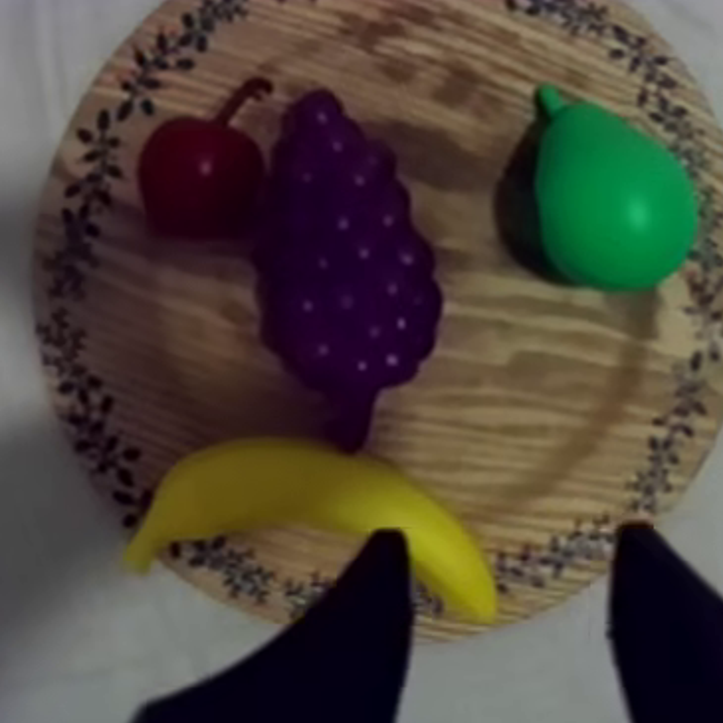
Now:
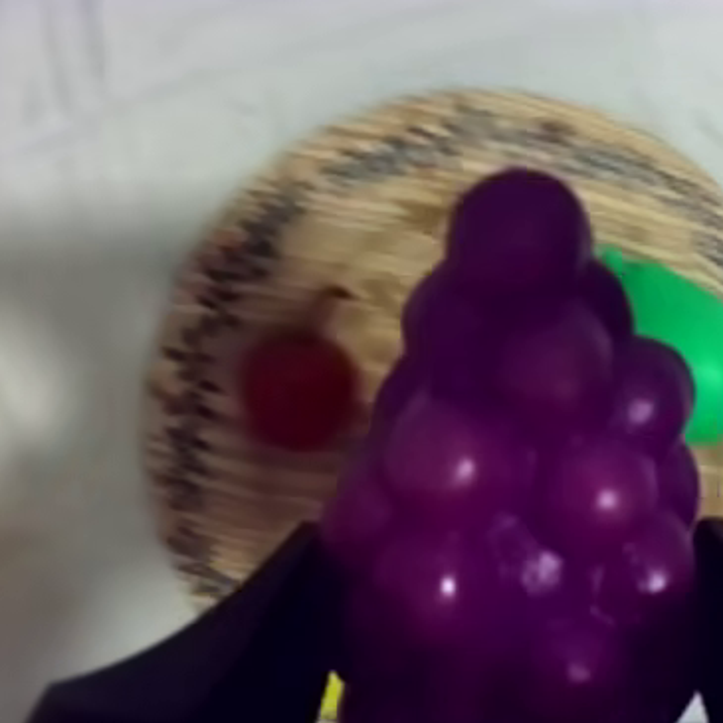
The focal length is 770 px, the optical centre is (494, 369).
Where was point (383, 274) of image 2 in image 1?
[304, 80]
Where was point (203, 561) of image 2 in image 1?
[69, 355]
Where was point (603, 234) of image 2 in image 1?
[539, 73]
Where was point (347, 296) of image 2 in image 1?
[268, 97]
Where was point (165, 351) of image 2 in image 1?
[78, 133]
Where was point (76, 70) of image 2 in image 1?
out of view
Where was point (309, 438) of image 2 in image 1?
[199, 222]
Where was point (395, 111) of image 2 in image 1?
out of view
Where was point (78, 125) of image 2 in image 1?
out of view
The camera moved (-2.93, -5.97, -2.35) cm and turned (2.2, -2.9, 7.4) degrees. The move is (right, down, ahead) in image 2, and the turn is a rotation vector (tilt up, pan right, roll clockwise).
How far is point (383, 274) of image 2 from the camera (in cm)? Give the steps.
Match in image 1: (304, 80)
Lens distortion: too large to triangulate
Estimated depth ≈ 34.0 cm
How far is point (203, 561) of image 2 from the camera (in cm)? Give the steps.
Match in image 1: (69, 355)
Lens distortion: too large to triangulate
Estimated depth ≈ 32.5 cm
